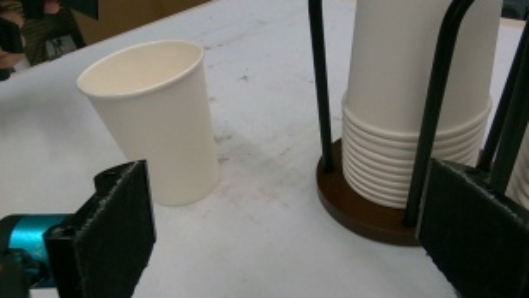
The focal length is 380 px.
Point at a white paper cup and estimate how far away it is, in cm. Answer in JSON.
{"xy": [155, 121], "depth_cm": 20.8}
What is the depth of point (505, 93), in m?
0.19
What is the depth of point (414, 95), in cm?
16.7
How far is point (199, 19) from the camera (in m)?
0.58
